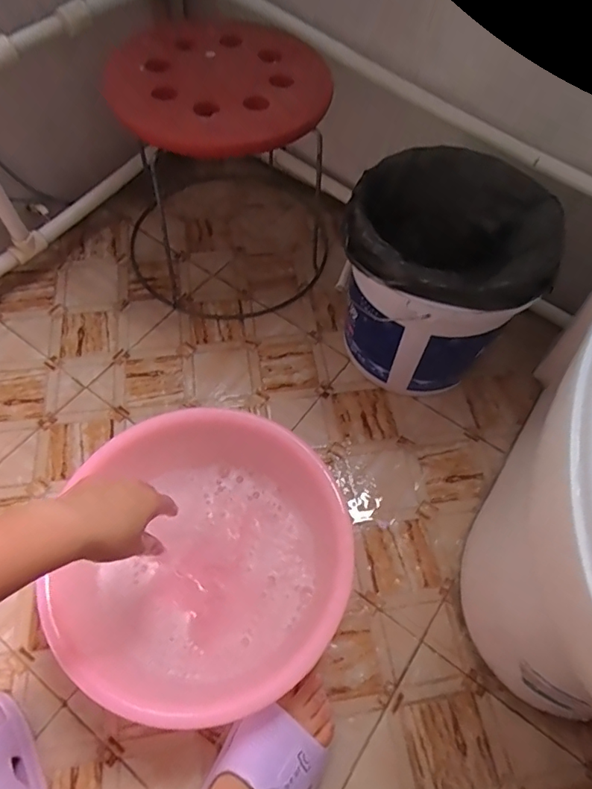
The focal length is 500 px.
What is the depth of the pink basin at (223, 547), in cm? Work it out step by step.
Opposite edges: (196, 407), (193, 728)
Real size: about 38.0 cm
Apparent size = sqrt((196 - 193)^2 + (728 - 407)^2) = 321 px
Depth = focal length * real size / apparent size = 500 * 38.0 / 321 = 59.2 cm
